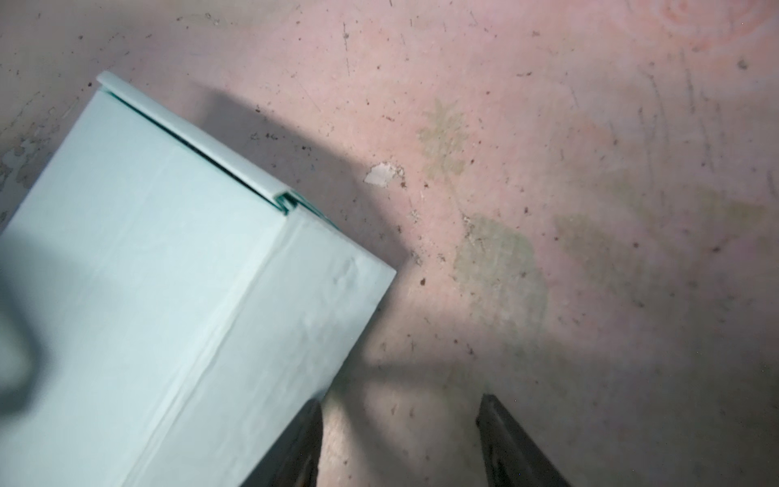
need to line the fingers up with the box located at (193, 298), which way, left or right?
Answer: left
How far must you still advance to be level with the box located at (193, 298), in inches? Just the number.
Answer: 0.4
